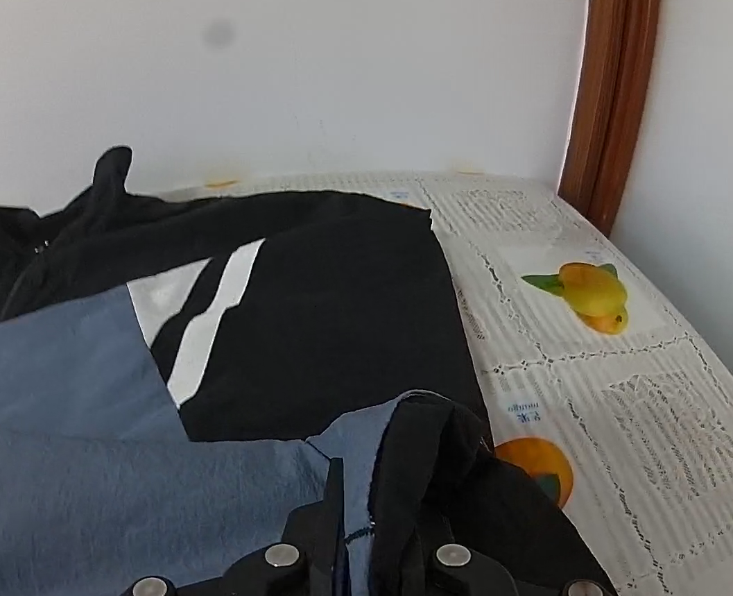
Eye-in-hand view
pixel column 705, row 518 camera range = 13.6 cm.
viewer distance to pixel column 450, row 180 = 42.5 cm.
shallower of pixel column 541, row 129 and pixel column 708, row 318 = Pixel column 708, row 318.
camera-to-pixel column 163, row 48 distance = 31.8 cm.
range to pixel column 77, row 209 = 31.2 cm.
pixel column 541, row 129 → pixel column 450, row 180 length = 14.2 cm.
